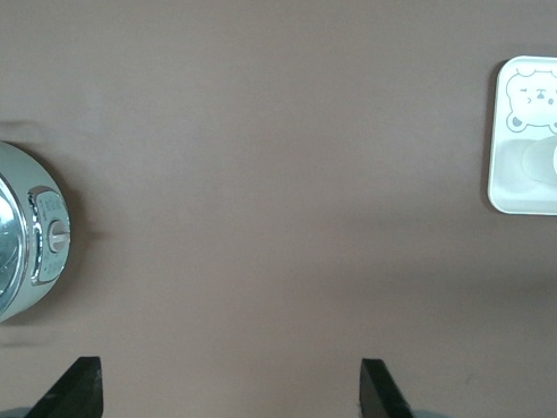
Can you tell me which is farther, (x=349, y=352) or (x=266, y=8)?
(x=349, y=352)

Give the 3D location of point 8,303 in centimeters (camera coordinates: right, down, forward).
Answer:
(-30.7, 10.7, 47.9)

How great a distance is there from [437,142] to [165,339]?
1.605ft

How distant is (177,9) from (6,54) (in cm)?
24.6

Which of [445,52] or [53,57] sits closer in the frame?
[53,57]

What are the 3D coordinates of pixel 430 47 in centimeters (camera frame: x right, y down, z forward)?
(21.5, -22.9, 63.2)

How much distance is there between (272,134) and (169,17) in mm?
214

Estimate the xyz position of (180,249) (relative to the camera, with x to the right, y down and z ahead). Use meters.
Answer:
(-0.142, 0.059, 0.629)

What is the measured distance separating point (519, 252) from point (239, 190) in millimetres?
424

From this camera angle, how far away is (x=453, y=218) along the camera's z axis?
65.3cm

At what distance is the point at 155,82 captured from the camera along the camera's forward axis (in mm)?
608

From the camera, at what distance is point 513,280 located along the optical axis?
0.666 meters

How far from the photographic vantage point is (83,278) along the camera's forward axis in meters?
0.622

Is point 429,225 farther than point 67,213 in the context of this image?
Yes

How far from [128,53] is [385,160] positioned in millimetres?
392

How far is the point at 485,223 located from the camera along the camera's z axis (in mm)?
657

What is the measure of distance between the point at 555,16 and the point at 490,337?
1.552ft

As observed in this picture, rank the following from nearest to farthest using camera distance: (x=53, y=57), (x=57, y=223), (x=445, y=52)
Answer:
(x=57, y=223) → (x=53, y=57) → (x=445, y=52)

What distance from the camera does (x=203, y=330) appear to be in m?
0.640

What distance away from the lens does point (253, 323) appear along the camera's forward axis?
64.4 centimetres

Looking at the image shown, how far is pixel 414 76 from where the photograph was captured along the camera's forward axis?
63.4 centimetres

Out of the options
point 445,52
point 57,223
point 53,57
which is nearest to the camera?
point 57,223

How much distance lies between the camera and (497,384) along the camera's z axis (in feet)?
2.220
